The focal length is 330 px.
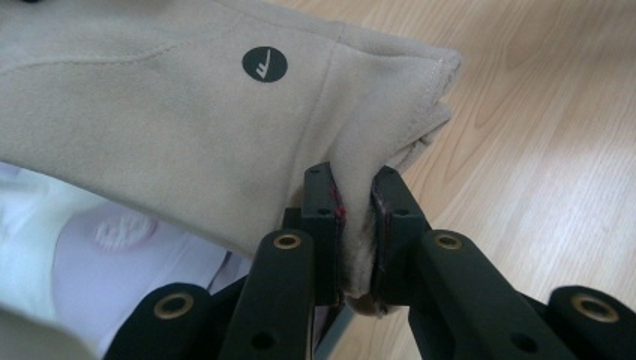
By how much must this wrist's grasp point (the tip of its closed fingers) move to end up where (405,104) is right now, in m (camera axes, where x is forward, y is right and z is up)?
(-0.005, 0.020, 0.033)

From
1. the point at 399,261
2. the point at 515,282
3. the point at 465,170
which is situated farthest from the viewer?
the point at 465,170

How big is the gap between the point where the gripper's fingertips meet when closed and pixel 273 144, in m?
0.041

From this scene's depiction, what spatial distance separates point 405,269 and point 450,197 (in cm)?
15.9

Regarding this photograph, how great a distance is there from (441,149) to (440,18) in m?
0.129

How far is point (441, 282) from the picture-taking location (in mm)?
60

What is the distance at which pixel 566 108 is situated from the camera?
0.234m

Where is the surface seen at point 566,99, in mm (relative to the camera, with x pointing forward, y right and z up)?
(236, 182, 59)

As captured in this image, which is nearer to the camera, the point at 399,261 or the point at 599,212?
the point at 399,261

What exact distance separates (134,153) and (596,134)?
28.1 cm

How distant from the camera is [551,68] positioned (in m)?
0.248

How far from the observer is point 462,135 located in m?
0.239

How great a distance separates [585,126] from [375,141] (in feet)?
0.694

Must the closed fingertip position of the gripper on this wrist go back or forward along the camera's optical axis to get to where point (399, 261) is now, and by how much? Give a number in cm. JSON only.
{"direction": "back", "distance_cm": 3.4}

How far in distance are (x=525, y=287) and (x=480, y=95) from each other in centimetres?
14.1

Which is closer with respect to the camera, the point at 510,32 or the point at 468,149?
the point at 468,149

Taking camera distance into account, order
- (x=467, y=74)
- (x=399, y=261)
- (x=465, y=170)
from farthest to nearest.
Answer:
(x=467, y=74) > (x=465, y=170) > (x=399, y=261)

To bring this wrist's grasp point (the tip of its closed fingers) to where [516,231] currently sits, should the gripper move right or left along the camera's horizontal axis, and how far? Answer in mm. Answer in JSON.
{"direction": "right", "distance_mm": 118}

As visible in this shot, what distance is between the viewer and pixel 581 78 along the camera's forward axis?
0.789 feet

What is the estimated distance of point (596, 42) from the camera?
25.0cm

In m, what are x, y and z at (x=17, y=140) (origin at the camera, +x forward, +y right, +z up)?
(0.112, -0.104, 0.014)

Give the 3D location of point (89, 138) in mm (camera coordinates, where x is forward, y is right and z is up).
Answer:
(119, -84, 15)

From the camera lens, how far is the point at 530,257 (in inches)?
7.92

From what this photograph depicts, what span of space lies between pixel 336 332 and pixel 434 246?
5.75 inches

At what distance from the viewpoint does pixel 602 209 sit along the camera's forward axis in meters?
0.205

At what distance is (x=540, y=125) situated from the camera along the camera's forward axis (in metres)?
0.232

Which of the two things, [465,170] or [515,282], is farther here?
[465,170]
